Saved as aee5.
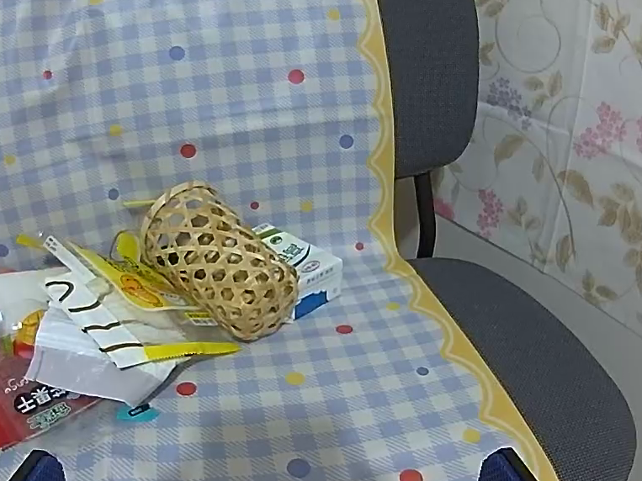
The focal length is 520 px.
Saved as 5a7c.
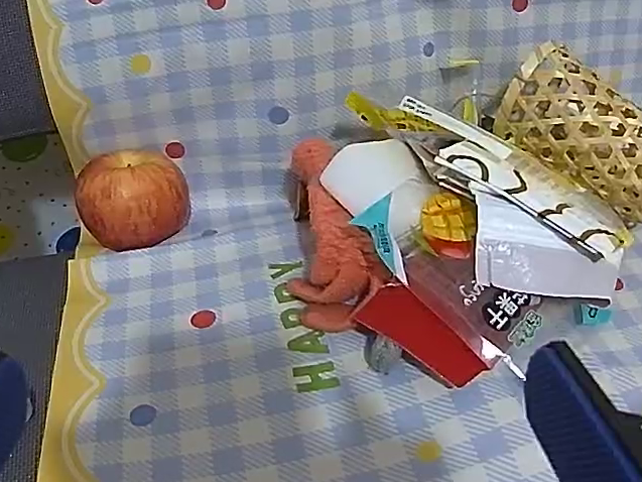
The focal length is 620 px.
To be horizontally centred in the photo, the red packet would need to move left.
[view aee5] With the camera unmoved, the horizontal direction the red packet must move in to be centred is right.
